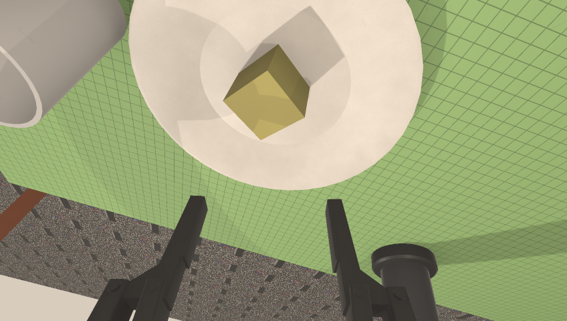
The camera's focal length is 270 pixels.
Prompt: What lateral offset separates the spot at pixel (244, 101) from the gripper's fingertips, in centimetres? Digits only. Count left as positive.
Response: +2.1

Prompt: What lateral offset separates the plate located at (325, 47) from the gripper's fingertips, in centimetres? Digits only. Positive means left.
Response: -3.9

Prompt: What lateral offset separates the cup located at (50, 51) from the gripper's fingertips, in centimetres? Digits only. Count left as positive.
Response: +12.3

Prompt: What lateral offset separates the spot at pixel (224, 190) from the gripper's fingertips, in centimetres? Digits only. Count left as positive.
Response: +7.2

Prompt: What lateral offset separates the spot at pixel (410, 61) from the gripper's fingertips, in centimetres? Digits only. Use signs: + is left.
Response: -9.5

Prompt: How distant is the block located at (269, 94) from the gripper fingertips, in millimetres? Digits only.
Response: 84

